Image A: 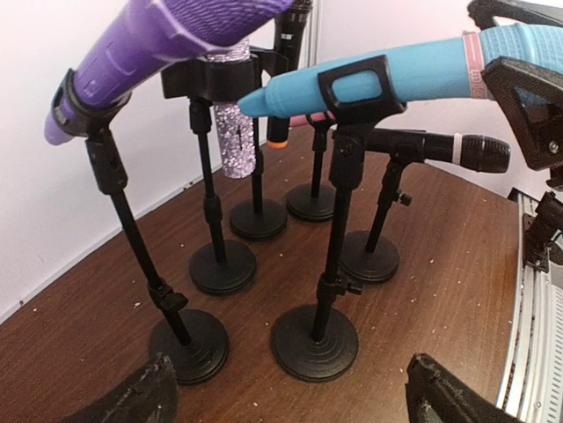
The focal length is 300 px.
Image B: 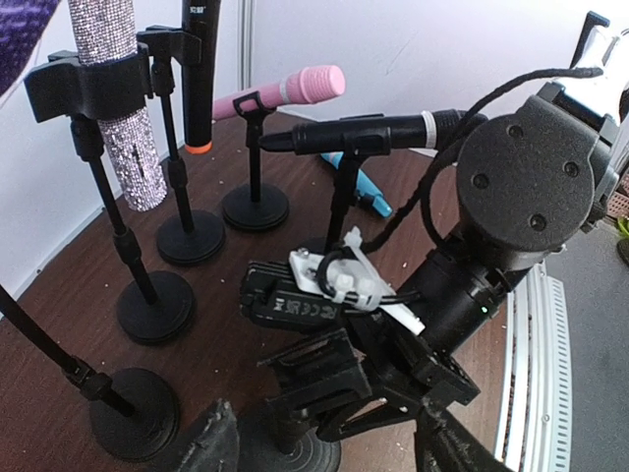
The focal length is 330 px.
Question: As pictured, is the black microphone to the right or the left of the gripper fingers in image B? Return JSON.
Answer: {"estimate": "left"}

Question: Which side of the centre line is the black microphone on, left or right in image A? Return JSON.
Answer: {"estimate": "right"}

